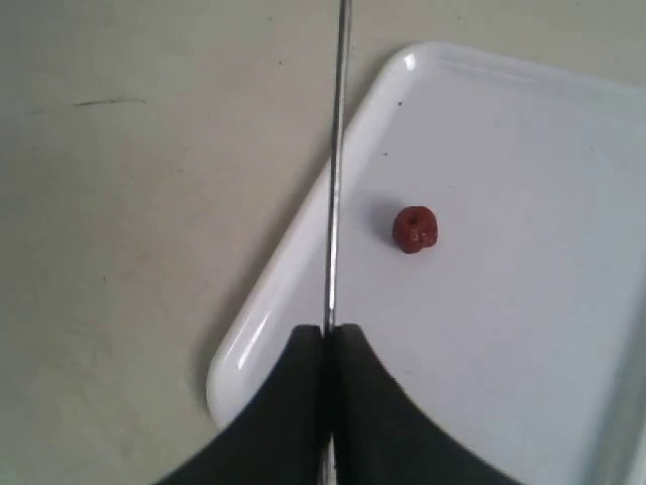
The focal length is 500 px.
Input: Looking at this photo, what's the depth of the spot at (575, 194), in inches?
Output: 10.4 inches
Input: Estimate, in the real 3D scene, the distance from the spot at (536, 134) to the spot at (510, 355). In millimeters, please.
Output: 125 millimeters
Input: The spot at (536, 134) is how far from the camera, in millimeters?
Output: 284 millimeters
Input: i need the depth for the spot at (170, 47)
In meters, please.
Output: 0.380 meters
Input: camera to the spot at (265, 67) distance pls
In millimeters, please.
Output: 351 millimeters
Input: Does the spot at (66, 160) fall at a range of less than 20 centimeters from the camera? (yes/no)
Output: no
